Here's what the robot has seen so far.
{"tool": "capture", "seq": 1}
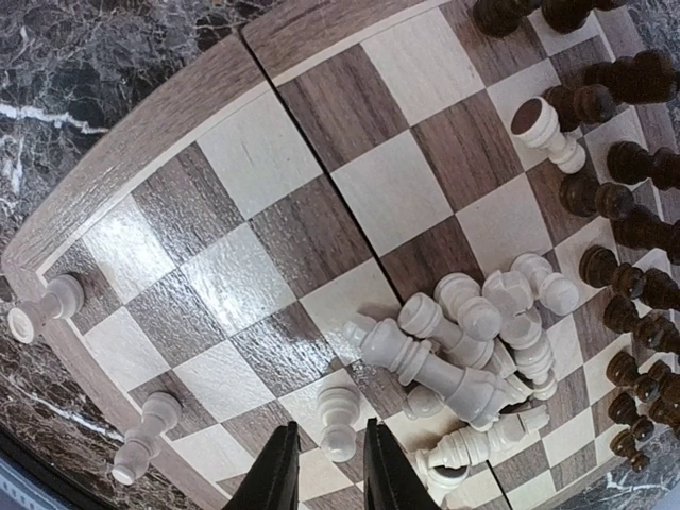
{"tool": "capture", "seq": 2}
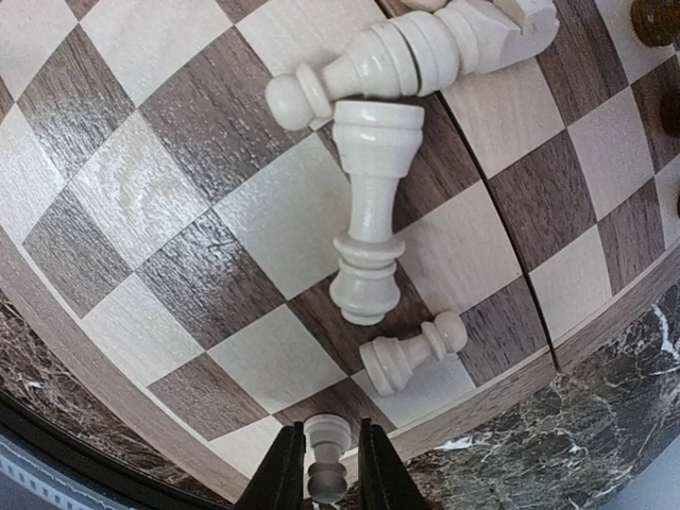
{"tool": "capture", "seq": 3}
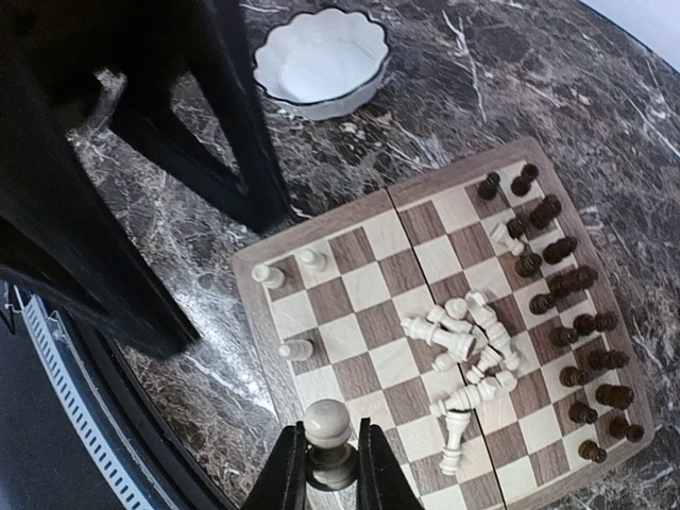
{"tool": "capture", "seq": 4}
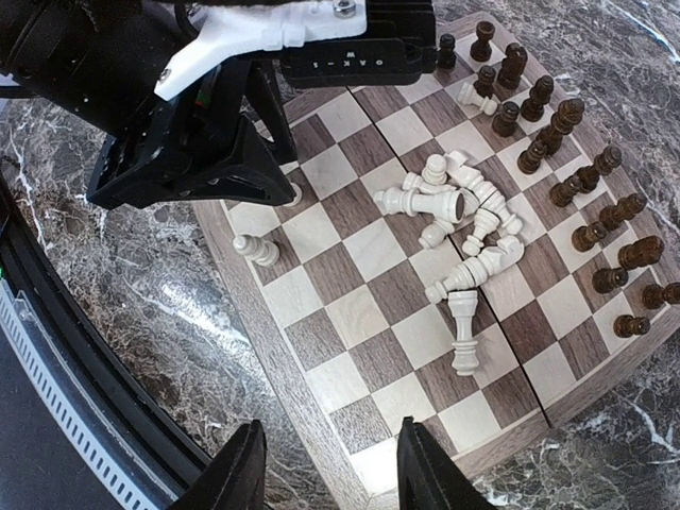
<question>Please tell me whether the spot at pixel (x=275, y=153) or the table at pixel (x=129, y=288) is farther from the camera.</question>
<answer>The table at pixel (x=129, y=288).</answer>
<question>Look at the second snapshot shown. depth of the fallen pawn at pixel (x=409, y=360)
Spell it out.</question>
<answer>Four inches.</answer>
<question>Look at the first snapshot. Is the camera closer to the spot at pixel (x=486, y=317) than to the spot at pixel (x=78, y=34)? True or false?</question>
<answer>True.</answer>
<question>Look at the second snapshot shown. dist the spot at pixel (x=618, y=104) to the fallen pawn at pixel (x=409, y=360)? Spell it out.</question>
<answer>Four inches.</answer>
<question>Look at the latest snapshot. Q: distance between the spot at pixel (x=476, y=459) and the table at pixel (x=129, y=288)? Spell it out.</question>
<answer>Twelve inches.</answer>
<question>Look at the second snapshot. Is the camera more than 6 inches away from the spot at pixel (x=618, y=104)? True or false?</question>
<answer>False.</answer>
